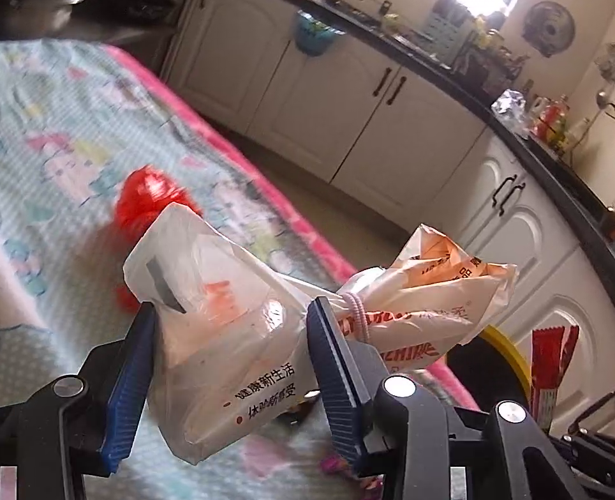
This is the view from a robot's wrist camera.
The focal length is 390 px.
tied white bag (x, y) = x=229, y=324
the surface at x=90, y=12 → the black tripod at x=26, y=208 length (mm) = Not found
